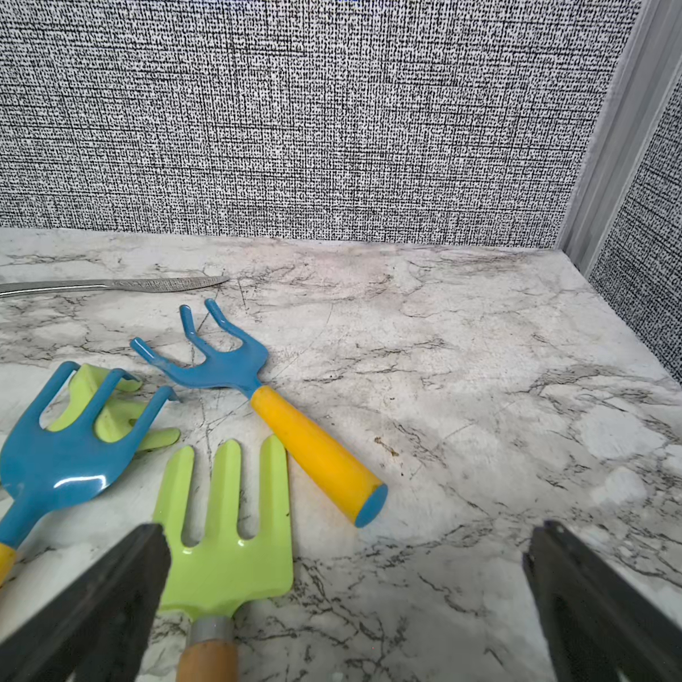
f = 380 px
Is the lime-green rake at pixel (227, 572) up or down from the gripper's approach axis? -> Down.
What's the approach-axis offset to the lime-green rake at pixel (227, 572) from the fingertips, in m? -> 0.051 m.
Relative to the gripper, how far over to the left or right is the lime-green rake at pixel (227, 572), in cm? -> Left: 5.8 cm.
